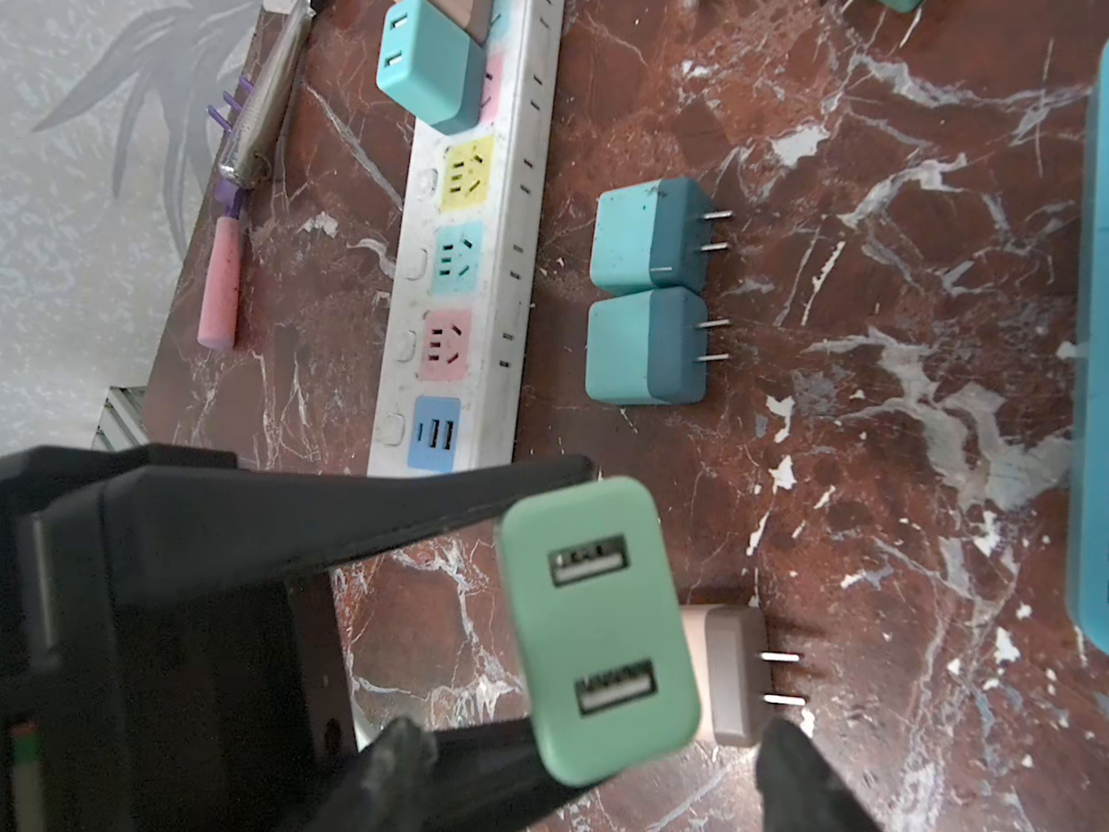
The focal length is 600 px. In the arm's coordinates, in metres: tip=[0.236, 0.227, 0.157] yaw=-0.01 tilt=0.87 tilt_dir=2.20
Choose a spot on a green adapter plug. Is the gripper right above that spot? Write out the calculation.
Green adapter plug: at (595, 610)
Spot straight below the gripper: (587, 745)
Gap right in the image ≈ 0.006 m
Gap up in the image ≈ 0.020 m
Image right, in the arm's axes = (cos(yaw), sin(yaw)) = (cos(-0.01), sin(-0.01)) = (1.000, -0.010)
Image up, in the arm's axes = (-sin(yaw), cos(yaw)) = (0.010, 1.000)
Move = gap right · image right + gap up · image up = 0.006 · (1.000, -0.010) + 0.020 · (0.010, 1.000) = (0.006, 0.020) m
New position = tip + move = (0.236, 0.227) + (0.006, 0.020) = (0.242, 0.247) m
Distance to move = √(0.006² + 0.020²) = 0.021 m
Lined up (within 0.02 m)? 0.021 ≥ 0.02, so no
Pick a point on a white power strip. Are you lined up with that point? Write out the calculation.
White power strip: at (476, 172)
Spot straight below the gripper: (587, 745)
Gap right in the image ≈ -0.150 m
Gap up in the image ≈ 0.200 m
Image right, in the arm's axes = (cos(yaw), sin(yaw)) = (cos(-0.01), sin(-0.01)) = (1.000, -0.010)
Image up, in the arm's axes = (-sin(yaw), cos(yaw)) = (0.010, 1.000)
Move = gap right · image right + gap up · image up = -0.150 · (1.000, -0.010) + 0.200 · (0.010, 1.000) = (-0.148, 0.202) m
New position = tip + move = (0.236, 0.227) + (-0.148, 0.202) = (0.088, 0.429) m
Distance to move = √((-0.148)² + 0.202²) = 0.250 m
Lined up (within 0.02 m)? 0.250 ≥ 0.02, so no
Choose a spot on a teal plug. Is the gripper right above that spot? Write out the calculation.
Teal plug: at (428, 53)
Spot straight below the gripper: (587, 745)
Gap right in the image ≈ -0.145 m
Gap up in the image ≈ 0.237 m
Image right, in the arm's axes = (cos(yaw), sin(yaw)) = (cos(-0.01), sin(-0.01)) = (1.000, -0.010)
Image up, in the arm's axes = (-sin(yaw), cos(yaw)) = (0.010, 1.000)
Move = gap right · image right + gap up · image up = -0.145 · (1.000, -0.010) + 0.237 · (0.010, 1.000) = (-0.143, 0.238) m
New position = tip + move = (0.236, 0.227) + (-0.143, 0.238) = (0.093, 0.465) m
Distance to move = √((-0.143)² + 0.238²) = 0.278 m
Lined up (within 0.02 m)? 0.278 ≥ 0.02, so no
